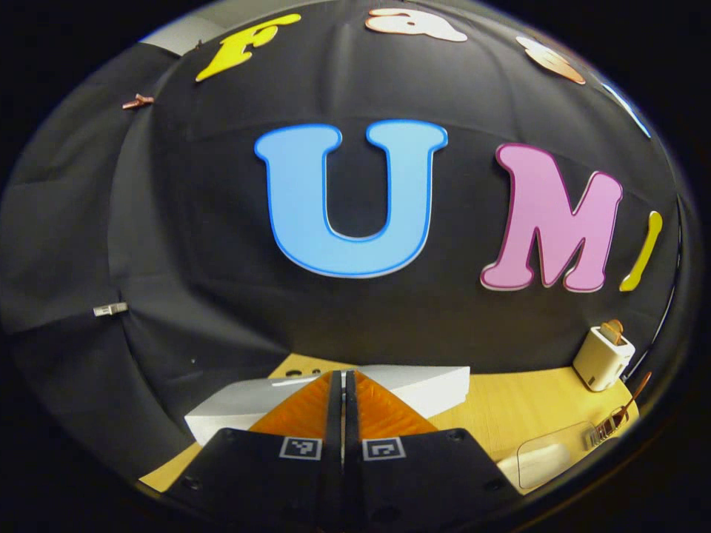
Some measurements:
3D dist the spot at (382, 430) to the spot at (329, 244)	0.373 m
the spot at (201, 133) vs the spot at (292, 346) nearer	the spot at (201, 133)
viewer distance to the spot at (166, 181)	0.429 m
greater camera distance (the spot at (353, 115), the spot at (382, 430))	the spot at (353, 115)
distance from camera to the spot at (329, 244)	0.424 m
the spot at (431, 356) depth (from camera)	0.511 m
distance from the spot at (353, 115) to the spot at (292, 346)	0.631 m
